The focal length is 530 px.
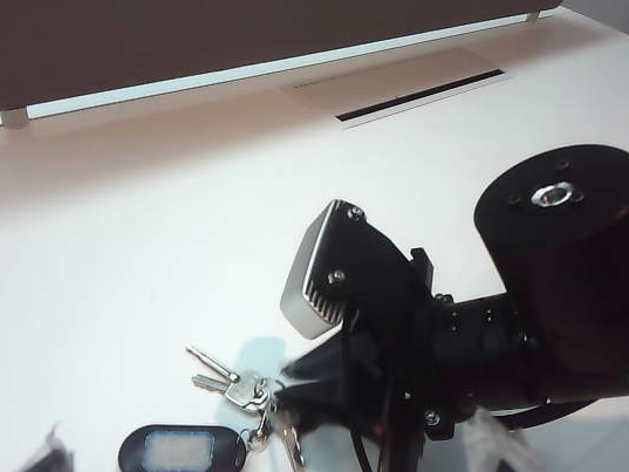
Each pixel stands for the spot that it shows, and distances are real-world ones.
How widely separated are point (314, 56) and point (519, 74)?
0.338m

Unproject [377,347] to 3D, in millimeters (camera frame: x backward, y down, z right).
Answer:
(-258, 54, 31)

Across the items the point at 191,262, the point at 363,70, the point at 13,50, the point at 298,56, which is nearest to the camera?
the point at 191,262

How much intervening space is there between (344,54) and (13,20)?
17.75 inches

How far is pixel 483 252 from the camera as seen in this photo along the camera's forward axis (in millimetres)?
500

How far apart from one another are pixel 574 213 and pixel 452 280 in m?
0.283

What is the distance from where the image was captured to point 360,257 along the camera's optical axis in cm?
24.5

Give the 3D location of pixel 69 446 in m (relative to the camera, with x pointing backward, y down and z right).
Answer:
(-0.301, 0.120, -0.139)

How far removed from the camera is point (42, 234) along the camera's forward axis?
0.422m

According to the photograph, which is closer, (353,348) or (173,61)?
(353,348)

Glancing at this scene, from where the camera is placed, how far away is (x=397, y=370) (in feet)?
0.850

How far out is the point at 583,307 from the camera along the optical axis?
0.193 m

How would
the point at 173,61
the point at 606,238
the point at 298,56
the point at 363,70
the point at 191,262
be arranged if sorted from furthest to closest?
1. the point at 363,70
2. the point at 298,56
3. the point at 173,61
4. the point at 191,262
5. the point at 606,238

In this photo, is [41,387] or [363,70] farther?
[363,70]

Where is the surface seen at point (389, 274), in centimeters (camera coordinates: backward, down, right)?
(-25.6, 1.9, 3.6)

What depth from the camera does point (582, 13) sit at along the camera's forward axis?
1.222 metres

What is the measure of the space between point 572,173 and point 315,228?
0.356ft

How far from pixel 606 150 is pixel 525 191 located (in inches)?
1.23

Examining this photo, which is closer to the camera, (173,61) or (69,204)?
(69,204)

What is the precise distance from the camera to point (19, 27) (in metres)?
0.470

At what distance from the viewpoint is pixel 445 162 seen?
0.613m

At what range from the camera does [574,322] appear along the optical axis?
0.199 meters

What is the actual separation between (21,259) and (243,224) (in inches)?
6.78
